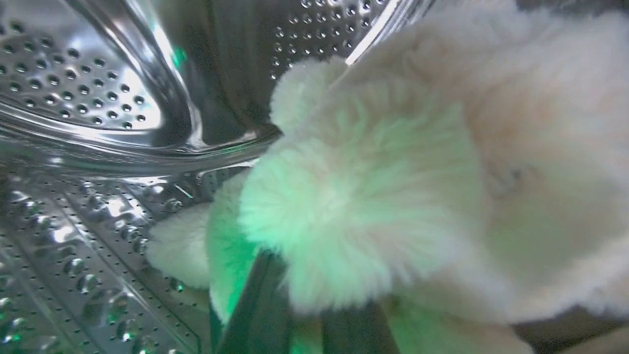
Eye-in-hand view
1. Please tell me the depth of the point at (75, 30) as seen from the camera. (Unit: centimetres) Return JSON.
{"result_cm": 18.6}
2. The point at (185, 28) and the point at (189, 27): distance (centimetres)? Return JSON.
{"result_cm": 0.4}
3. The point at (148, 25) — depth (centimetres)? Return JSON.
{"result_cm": 19.6}
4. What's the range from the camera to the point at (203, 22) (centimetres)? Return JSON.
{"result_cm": 20.5}
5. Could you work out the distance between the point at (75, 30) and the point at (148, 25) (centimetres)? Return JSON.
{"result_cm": 5.8}
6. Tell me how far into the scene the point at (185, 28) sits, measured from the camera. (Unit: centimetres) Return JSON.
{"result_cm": 20.4}
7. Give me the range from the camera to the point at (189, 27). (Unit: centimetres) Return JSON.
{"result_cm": 20.4}
